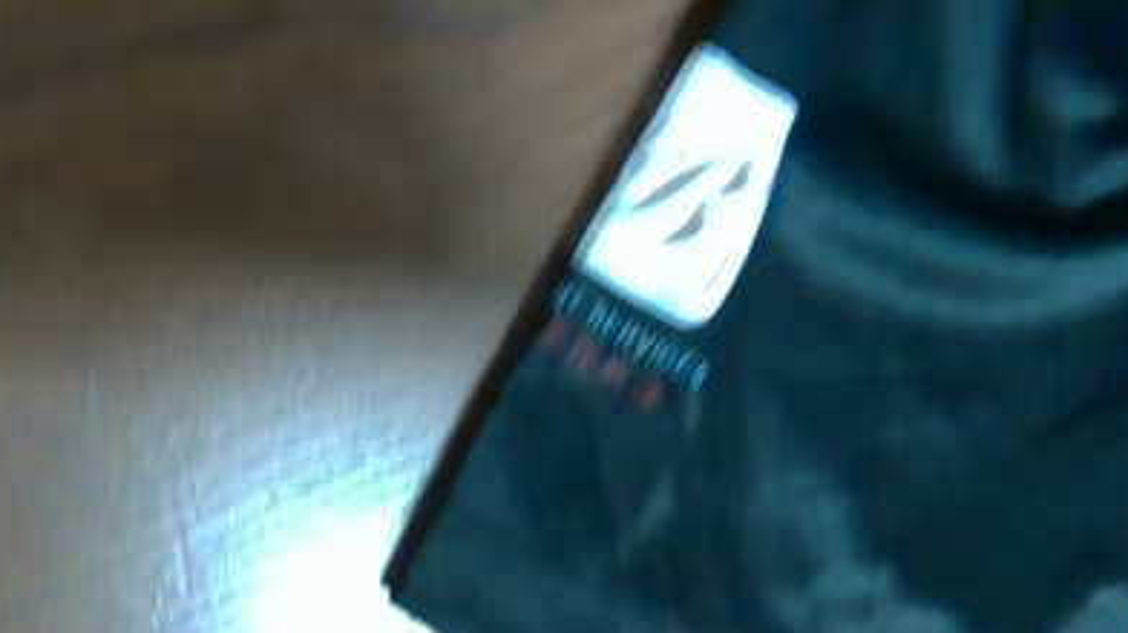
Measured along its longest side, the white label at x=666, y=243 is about 4.2 cm.
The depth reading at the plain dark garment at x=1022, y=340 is 18.0 cm.
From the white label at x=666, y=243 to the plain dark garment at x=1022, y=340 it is 8.1 cm.
